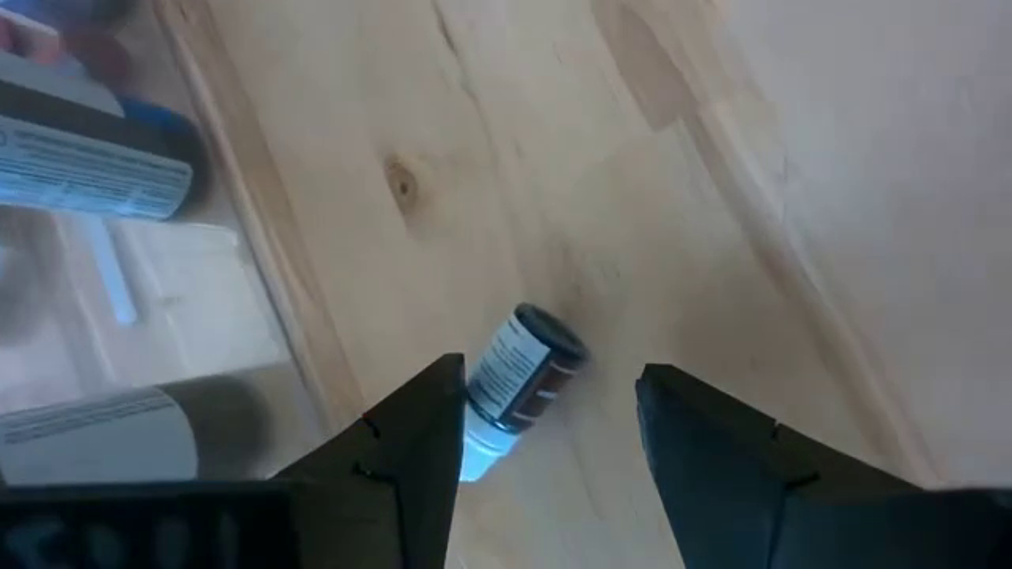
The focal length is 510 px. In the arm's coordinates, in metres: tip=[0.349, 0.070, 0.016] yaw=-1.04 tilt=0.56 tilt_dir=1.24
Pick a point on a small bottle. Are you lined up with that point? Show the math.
Small bottle: at (535, 356)
Going straight down, the gripper lands at: (557, 378)
Offset right in the image ≈ -0.001 m
Offset up in the image ≈ 0.005 m
Image right, in the arm's axes = (cos(yaw), sin(yaw)) = (cos(-1.04), sin(-1.04)) = (0.506, -0.862)
Image up, in the arm's axes = (-sin(yaw), cos(yaw)) = (0.862, 0.506)
Move = offset right × image right + offset up × image up = -0.001 × (0.506, -0.862) + 0.005 × (0.862, 0.506) = (0.004, 0.003) m
Target = tip + move = (0.349, 0.070) + (0.004, 0.003) = (0.353, 0.073) m
Length of the move = √(0.004² + 0.003²) = 0.005 m
Lined up (within 0.02 m)? 0.005 < 0.02, so yes
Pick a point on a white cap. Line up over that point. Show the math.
White cap: at (490, 443)
Going straight down, the gripper lands at: (557, 378)
Offset right in the image ≈ -0.014 m
Offset up in the image ≈ -0.014 m
Image right, in the arm's axes = (cos(yaw), sin(yaw)) = (cos(-1.04), sin(-1.04)) = (0.506, -0.862)
Image up, in the arm's axes = (-sin(yaw), cos(yaw)) = (0.862, 0.506)
Move = offset right × image right + offset up × image up = -0.014 × (0.506, -0.862) + (-0.014) × (0.862, 0.506) = (-0.019, 0.005) m
Target = tip + move = (0.349, 0.070) + (-0.019, 0.005) = (0.330, 0.075) m
Length of the move = √((-0.019)² + 0.005²) = 0.01965 m
Lined up before moving (within 0.02 m)? 0.01965 < 0.02, so yes
